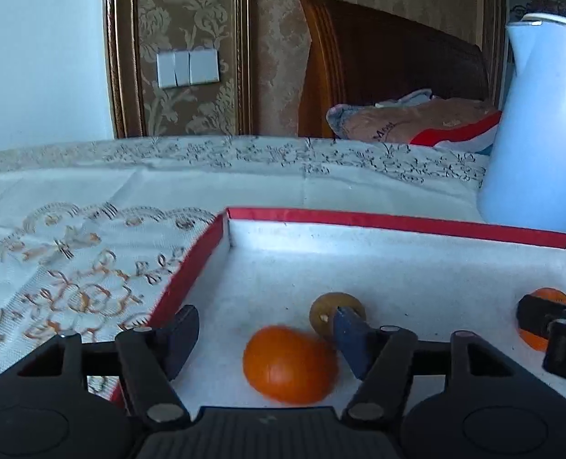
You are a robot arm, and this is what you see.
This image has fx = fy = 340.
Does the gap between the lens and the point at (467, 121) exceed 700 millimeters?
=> Yes.
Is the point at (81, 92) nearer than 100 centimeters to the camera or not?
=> Yes.
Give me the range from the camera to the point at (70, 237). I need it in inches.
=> About 11 inches from the camera.
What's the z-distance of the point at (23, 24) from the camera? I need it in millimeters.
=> Estimated at 535 millimeters.
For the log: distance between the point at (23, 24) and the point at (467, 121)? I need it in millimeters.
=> Somewhere around 1557 millimeters.
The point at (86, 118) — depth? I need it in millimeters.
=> 725 millimeters or so.
